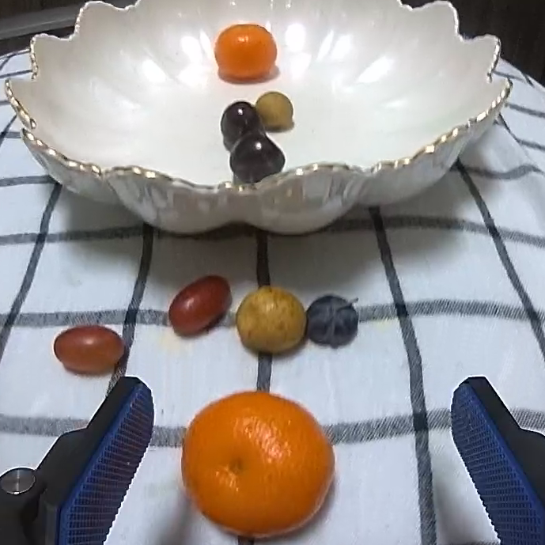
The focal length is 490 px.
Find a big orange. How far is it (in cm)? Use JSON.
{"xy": [257, 458], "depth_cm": 12.7}
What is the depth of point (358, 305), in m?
0.211
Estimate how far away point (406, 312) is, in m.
0.207
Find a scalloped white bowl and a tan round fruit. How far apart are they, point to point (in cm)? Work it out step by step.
Scalloped white bowl: at (121, 104), depth ≈ 30.2 cm
Tan round fruit: at (270, 316), depth ≈ 18.1 cm
Difference across the image ≈ 16.4 cm
Depth difference = 30.2 - 18.1 = 12.1 cm
Straight-line distance = √(difference across the image² + depth difference²) = √(16.4² + 12.1²) = 20.4 cm
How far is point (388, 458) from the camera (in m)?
0.161
